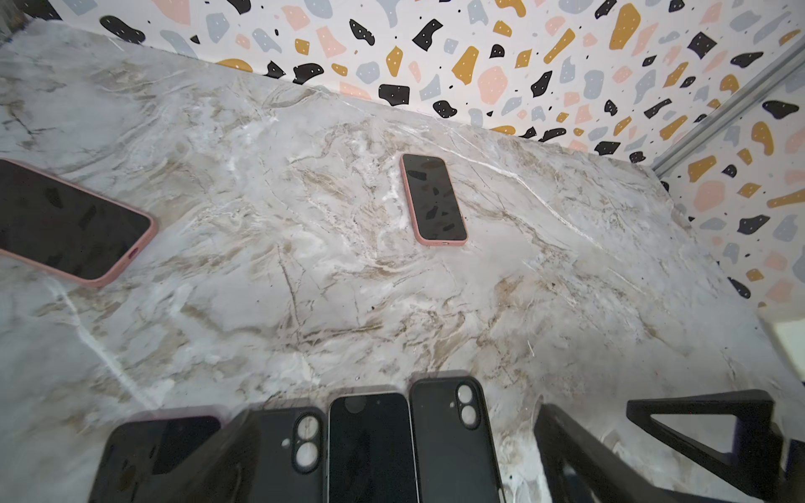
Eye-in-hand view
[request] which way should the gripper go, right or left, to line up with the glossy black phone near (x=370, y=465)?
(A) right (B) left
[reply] (B) left
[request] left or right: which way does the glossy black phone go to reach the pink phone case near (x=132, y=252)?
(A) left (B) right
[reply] (A) left
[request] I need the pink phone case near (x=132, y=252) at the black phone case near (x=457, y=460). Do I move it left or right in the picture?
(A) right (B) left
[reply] (A) right
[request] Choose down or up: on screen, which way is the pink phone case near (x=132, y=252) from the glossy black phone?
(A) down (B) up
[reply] (B) up
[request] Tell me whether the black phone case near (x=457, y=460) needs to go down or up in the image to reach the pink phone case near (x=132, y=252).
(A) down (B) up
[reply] (B) up
